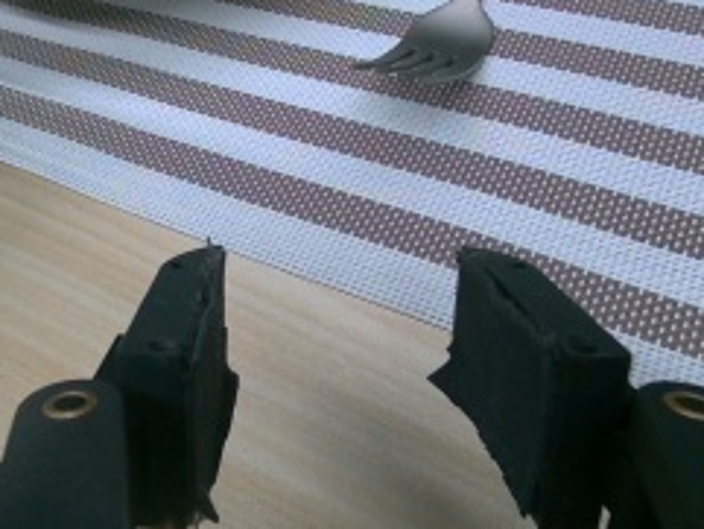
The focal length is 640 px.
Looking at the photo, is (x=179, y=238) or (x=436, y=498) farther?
(x=179, y=238)

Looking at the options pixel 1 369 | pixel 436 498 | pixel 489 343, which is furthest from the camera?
pixel 1 369

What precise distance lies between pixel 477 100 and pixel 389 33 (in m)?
0.04

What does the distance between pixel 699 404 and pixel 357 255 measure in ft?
0.30

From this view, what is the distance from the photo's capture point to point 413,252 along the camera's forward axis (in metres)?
0.15

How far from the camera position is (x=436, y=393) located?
136 mm

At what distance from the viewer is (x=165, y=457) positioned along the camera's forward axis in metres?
0.07

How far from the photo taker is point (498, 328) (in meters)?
0.09

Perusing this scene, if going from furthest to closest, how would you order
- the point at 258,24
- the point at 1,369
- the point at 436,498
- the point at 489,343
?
the point at 258,24 > the point at 1,369 > the point at 436,498 > the point at 489,343

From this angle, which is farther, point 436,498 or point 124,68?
point 124,68

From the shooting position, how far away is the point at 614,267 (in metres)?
0.15

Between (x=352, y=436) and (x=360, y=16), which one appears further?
(x=360, y=16)

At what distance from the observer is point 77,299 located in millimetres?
156

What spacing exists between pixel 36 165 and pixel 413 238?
114 millimetres

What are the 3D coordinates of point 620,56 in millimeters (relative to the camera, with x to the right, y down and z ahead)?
(71, -55, 176)

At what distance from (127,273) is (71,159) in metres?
0.05

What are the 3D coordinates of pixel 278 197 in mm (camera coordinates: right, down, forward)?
(-19, -18, 165)

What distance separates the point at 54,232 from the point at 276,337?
7.3cm

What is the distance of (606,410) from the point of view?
0.07 m

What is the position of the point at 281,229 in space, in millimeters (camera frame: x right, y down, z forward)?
(-18, -9, 160)

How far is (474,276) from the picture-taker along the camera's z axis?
0.09 m

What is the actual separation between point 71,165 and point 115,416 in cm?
13.6

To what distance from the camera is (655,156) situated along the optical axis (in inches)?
6.26
